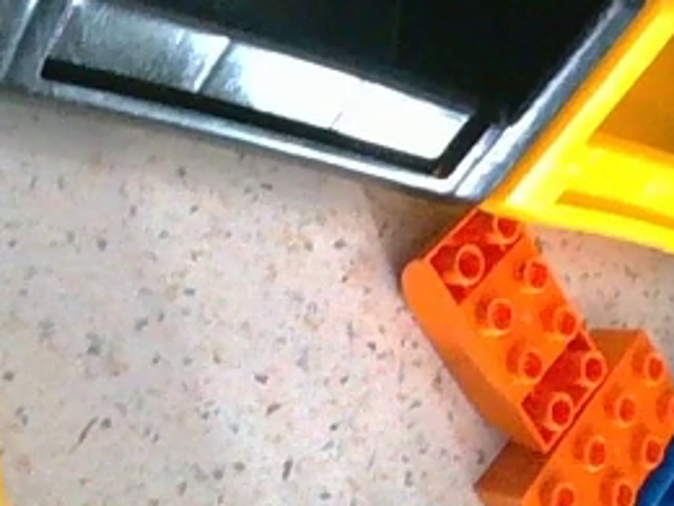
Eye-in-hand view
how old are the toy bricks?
can't tell from the photo
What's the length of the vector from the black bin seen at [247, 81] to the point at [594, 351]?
12.9 cm
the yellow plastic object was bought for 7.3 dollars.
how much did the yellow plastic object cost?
it cost 7.3 dollars.
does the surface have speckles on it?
yes, it's speckled
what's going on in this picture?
two orange studded toy bricks sit on a speckled light surface, next to a yellow plastic object and a black thing with a shiny silver edge, with a bit of something blue in the corner.
